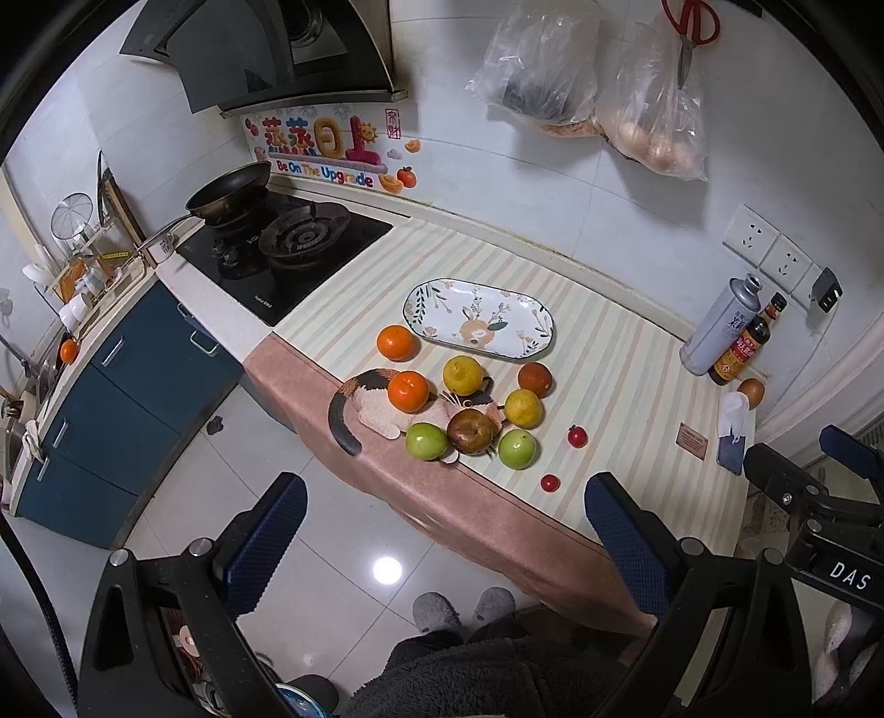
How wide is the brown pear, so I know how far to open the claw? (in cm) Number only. 6.4
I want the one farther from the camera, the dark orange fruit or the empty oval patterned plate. empty oval patterned plate
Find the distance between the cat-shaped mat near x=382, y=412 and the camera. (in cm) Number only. 52.9
